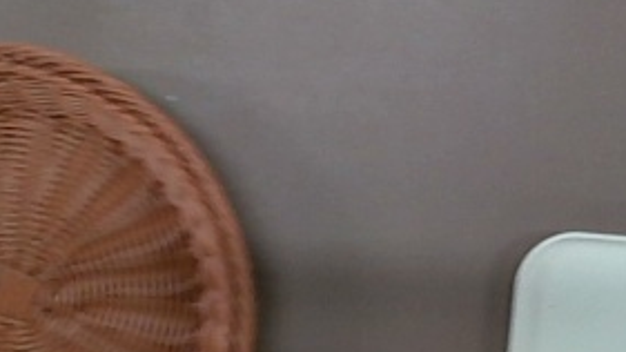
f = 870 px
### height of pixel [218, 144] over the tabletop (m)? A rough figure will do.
0.00 meters

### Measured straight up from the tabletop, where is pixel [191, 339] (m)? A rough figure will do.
0.02 meters

